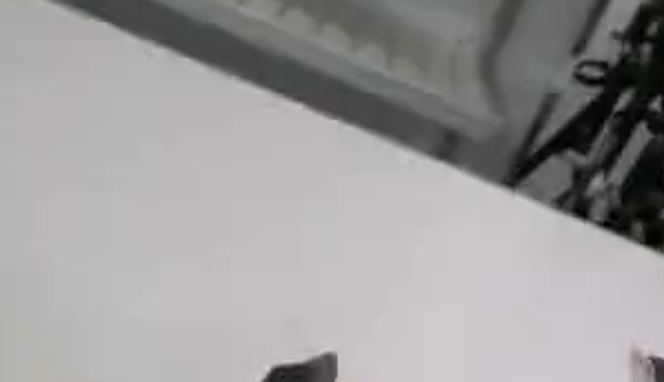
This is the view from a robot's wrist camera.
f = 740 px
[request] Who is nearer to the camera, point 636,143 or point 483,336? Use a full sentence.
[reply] In the depth comparison of point 636,143 and point 483,336, the closer one is point 483,336.
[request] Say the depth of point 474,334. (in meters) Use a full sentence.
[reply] Point 474,334 has a depth from the camera of 0.444 m.
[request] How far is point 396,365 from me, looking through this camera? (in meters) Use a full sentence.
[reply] The z-distance from the camera to point 396,365 is 0.392 m.
